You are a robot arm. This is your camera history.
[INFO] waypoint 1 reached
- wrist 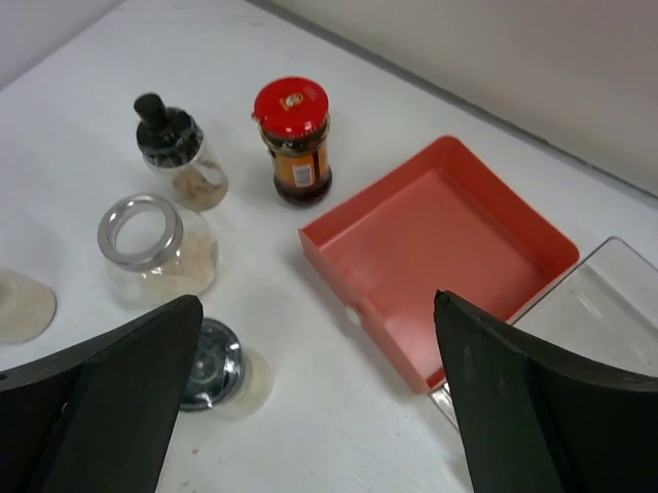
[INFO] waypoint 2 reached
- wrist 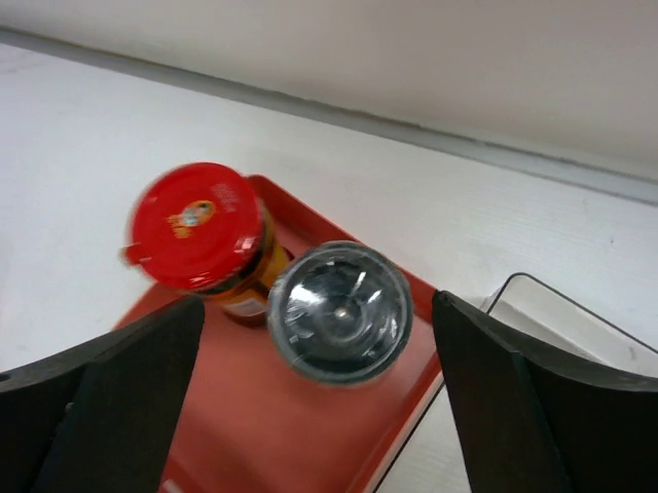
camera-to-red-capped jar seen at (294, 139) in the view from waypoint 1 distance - 34.7 cm
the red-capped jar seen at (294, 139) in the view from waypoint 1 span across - 5.6 cm
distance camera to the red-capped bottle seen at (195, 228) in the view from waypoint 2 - 18.9 cm
